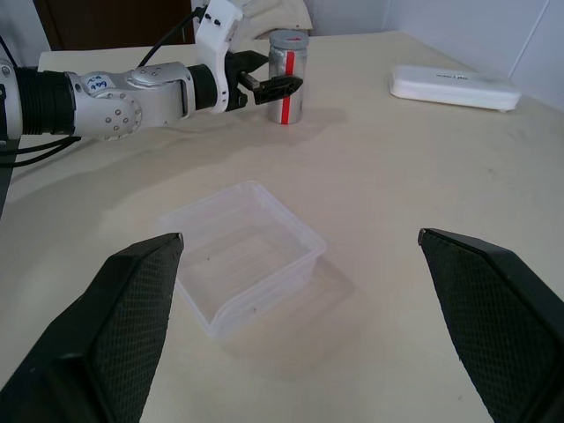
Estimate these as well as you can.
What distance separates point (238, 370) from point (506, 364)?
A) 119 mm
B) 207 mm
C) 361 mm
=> B
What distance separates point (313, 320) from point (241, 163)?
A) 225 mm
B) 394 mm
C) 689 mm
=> A
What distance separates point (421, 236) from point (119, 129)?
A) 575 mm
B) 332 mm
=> B
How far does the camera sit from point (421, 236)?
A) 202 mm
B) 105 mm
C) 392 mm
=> B
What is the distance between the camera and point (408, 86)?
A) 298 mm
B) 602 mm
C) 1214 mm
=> B
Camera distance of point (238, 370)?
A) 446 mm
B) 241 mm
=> B
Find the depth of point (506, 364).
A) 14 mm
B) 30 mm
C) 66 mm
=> C
